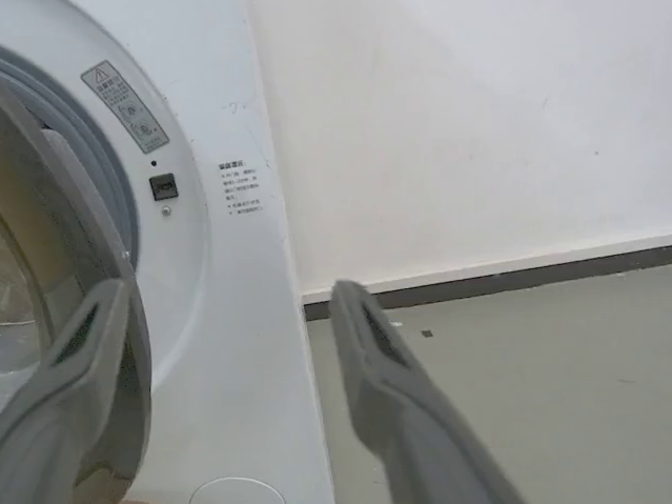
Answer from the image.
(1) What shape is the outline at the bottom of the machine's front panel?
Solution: Rounded, like a circle
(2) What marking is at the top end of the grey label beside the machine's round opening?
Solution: A warning triangle
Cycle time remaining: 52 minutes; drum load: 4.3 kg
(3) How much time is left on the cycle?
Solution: There are 52 minutes left on the cycle.
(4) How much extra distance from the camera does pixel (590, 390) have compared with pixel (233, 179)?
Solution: 0.441 m
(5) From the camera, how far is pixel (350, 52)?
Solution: 0.893 m
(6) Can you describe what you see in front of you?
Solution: My two grey gripper fingers are in front of a white front-loading washing machine with its door open, next to a white wall and a grey floor.
